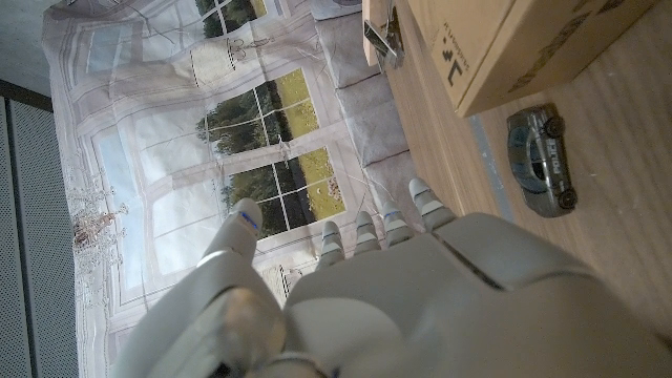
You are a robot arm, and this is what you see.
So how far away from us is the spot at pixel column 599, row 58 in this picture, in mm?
Maybe 121 millimetres.
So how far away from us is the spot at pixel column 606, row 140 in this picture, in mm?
Maybe 128 millimetres.
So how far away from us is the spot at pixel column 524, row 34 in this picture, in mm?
Maybe 92 millimetres.
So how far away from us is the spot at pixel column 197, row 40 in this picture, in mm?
Maybe 635 millimetres.
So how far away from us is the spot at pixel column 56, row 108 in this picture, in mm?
Maybe 632 millimetres.
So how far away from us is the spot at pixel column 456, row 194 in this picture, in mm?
Maybe 338 millimetres.
